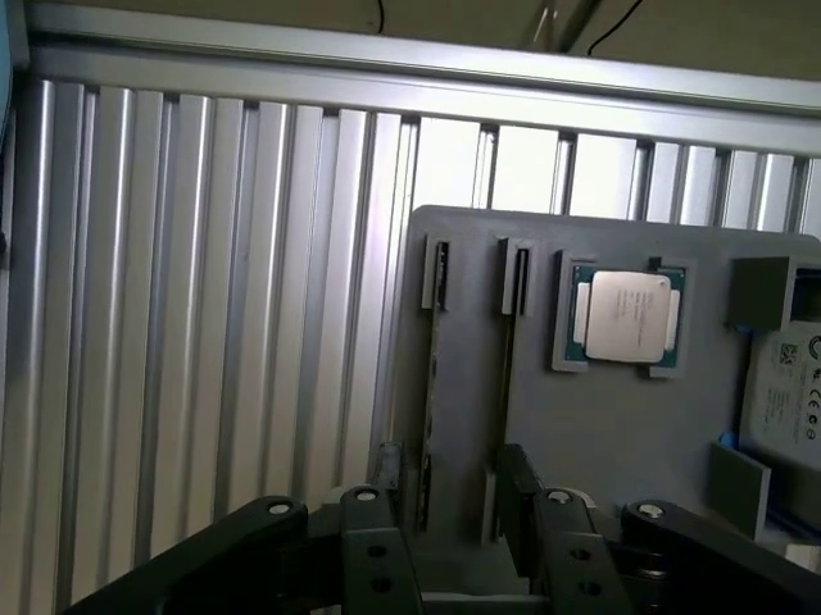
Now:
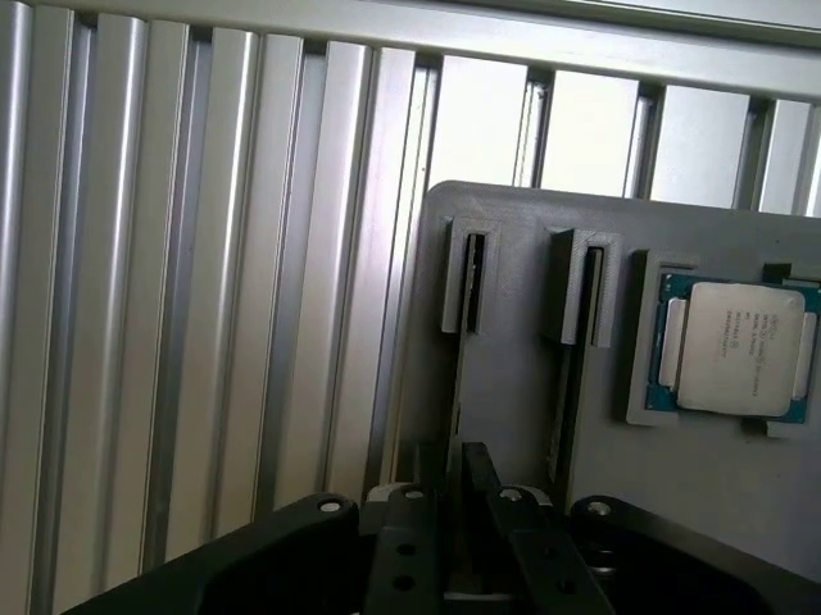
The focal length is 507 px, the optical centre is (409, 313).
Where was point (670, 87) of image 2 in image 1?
[580, 135]
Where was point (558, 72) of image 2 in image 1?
[501, 126]
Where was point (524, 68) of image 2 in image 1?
[477, 124]
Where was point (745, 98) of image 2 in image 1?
[633, 141]
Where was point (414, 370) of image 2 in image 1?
[406, 338]
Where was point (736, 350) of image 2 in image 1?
[625, 317]
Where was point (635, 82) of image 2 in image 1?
[556, 132]
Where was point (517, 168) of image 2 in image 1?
[475, 193]
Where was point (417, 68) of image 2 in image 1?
[403, 126]
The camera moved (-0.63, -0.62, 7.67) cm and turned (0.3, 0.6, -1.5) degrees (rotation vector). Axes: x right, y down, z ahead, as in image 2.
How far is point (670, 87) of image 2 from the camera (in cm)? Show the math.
Same point in image 1: (580, 135)
Lens distortion: small
With the camera's turn undone = (580, 135) rotated by (-0.3, -0.6, 1.5) degrees = (578, 143)
Shift in x = 578 - 670 = -92 px
Pixels from centre = 578 - 409 = 169 px
Depth = (focal length * move right - pixels from centre * move ahead) / shift = (507 * (-0.63) - 169 * 7.67) / (-92) = (-319.41 - 1296.23) / (-92) = -1615.64 / (-92) = 17.6 cm
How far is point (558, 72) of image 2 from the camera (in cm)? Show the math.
Same point in image 1: (501, 126)
Lens distortion: small
With the camera's turn undone = (501, 126) rotated by (-0.3, -0.6, 1.5) degrees = (500, 132)
Shift in y = 132 - 72 = 60 px
Pixels from centre = 132 - 313 = -181 px
Depth = (focal length * move down - pixels from centre * move ahead) / shift = (507 * (-0.62) - (-181) * 7.67) / 60 = (-314.34 - (-1388.27)) / 60 = 1073.93 / 60 = 17.9 cm
